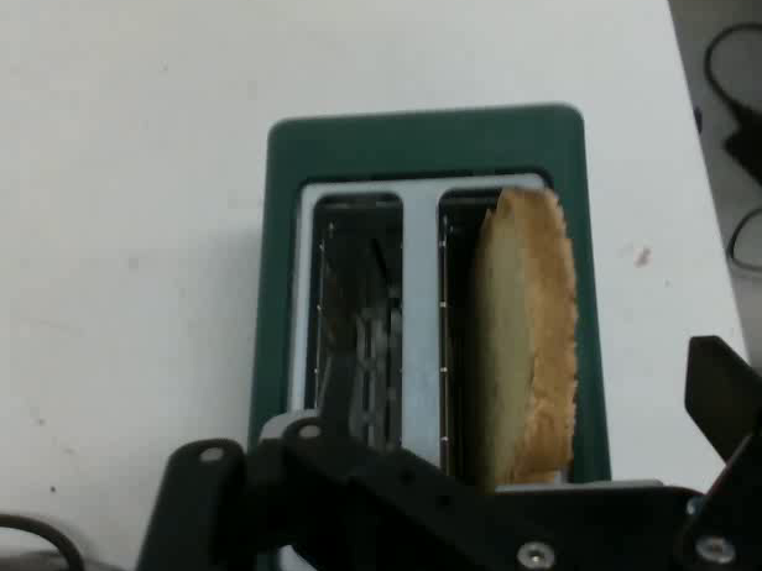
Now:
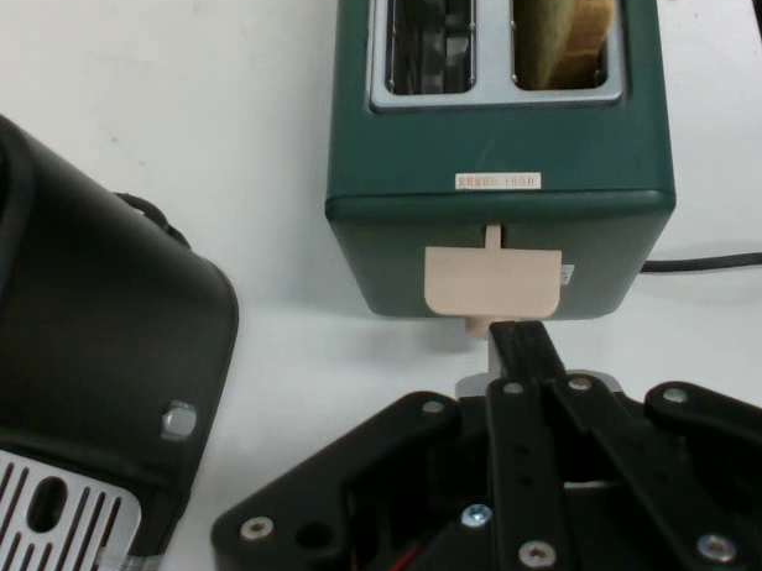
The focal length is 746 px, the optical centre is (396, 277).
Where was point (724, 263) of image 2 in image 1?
out of view
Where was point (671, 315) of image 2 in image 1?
out of view
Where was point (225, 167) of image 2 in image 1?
[157, 457]
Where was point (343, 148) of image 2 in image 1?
out of view
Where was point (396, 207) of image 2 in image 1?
out of view
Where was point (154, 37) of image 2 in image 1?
[86, 298]
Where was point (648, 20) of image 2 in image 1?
[594, 468]
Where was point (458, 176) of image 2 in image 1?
out of view
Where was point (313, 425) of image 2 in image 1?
out of view
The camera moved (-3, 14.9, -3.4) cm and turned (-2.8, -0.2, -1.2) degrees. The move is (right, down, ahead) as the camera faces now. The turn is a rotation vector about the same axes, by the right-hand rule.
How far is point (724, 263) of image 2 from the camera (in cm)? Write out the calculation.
Match in image 1: out of view, so can't triangulate
Depth ~ 41.2 cm
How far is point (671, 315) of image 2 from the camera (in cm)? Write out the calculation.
Match in image 1: out of view, so can't triangulate
Depth ~ 40.8 cm
